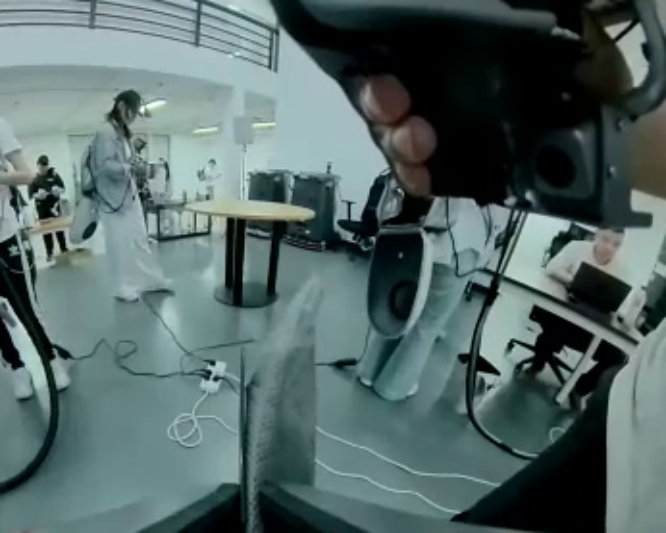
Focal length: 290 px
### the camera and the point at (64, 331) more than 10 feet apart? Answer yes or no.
No

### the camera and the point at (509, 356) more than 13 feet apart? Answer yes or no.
No

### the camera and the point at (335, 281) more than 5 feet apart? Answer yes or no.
Yes

